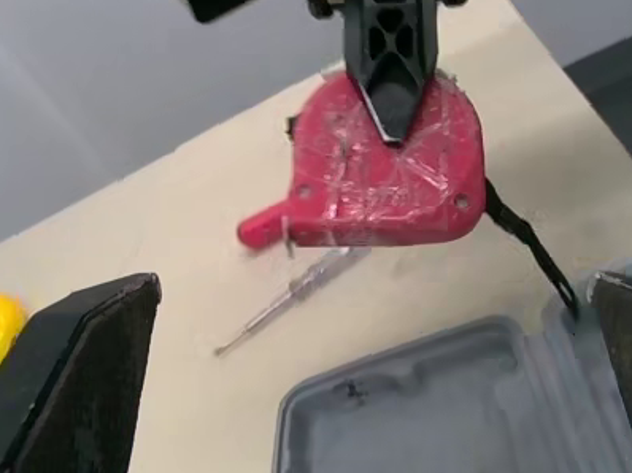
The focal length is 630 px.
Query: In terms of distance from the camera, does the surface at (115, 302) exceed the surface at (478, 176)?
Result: No
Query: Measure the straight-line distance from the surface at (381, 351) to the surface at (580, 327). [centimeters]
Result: It's about 8.8 cm.
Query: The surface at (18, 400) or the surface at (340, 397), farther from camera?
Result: The farther one is the surface at (340, 397).
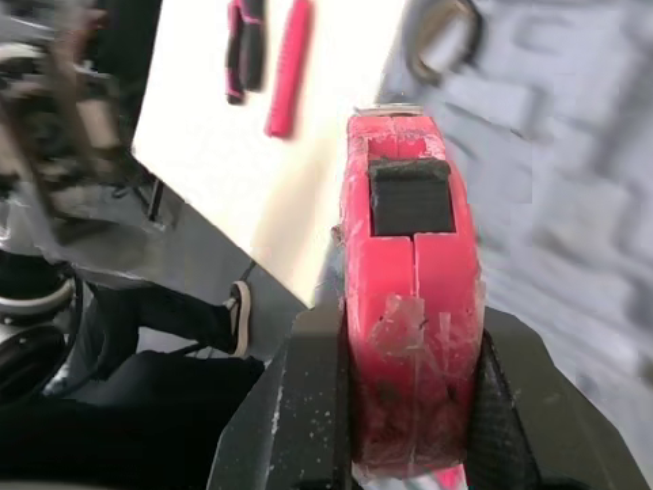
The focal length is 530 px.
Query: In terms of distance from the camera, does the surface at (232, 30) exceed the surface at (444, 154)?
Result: Yes
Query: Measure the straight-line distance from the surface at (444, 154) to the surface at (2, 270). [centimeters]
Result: It's about 36.2 cm.
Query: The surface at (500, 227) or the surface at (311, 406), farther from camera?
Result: The farther one is the surface at (500, 227).
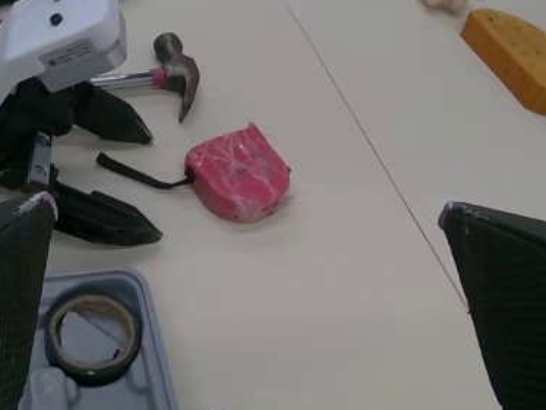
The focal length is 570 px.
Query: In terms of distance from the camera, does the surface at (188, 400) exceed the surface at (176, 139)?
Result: No
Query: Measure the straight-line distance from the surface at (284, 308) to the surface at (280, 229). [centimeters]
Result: It's about 5.2 cm.
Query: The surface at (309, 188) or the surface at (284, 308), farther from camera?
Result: The farther one is the surface at (309, 188).
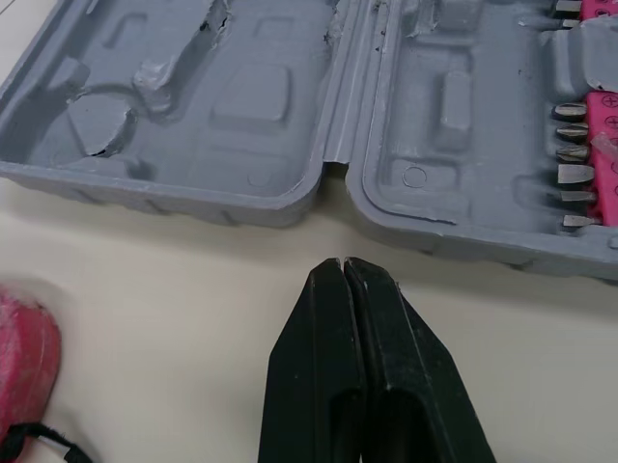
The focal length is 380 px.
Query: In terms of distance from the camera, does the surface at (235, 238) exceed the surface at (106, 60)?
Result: No
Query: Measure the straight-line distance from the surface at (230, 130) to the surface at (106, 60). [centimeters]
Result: It's about 6.4 cm.
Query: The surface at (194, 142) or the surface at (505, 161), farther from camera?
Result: The farther one is the surface at (194, 142).
